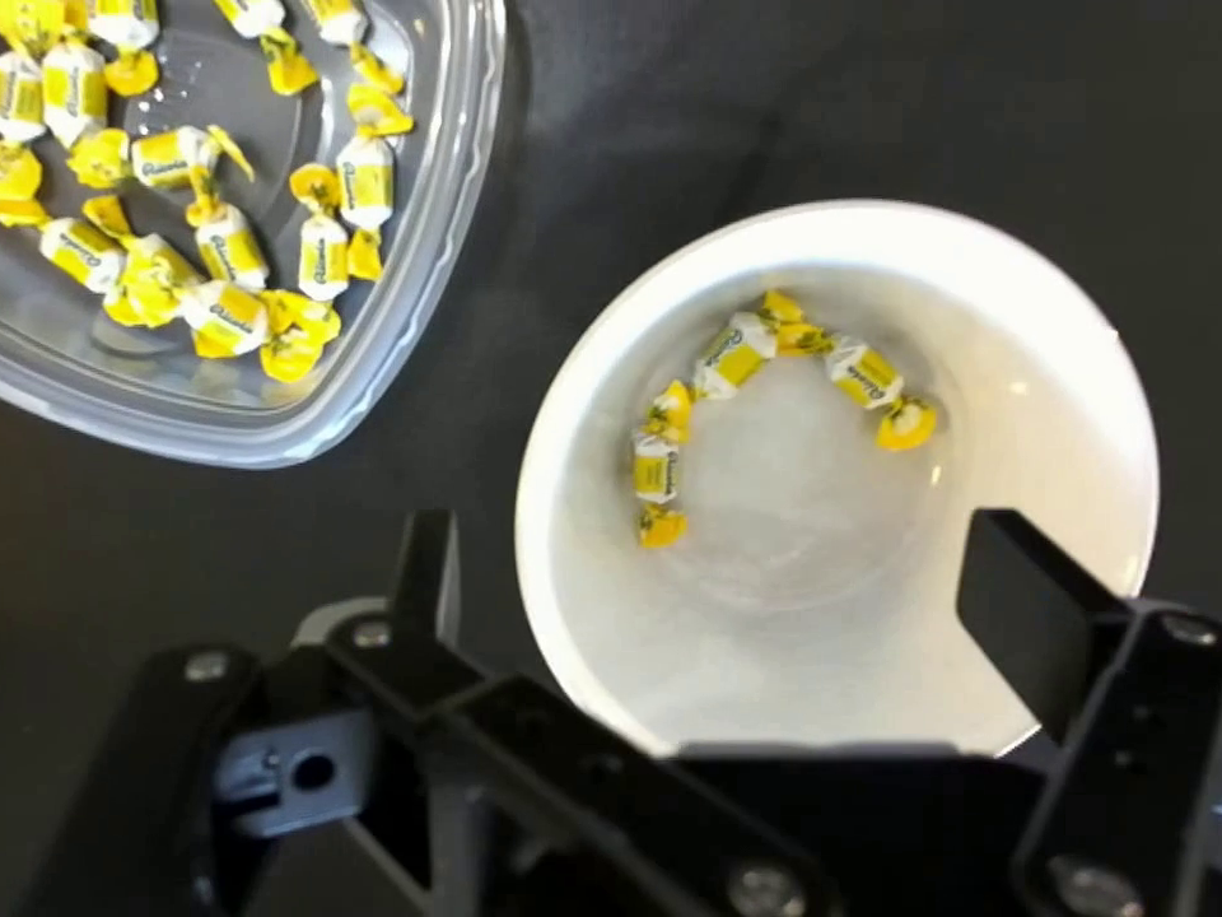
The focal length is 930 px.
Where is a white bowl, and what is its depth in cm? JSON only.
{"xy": [770, 632], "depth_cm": 30.2}
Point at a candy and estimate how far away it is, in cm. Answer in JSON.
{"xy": [131, 80], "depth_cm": 28.4}
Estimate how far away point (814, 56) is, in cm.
28.1
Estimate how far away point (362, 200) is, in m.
0.282
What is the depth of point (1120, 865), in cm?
7.1
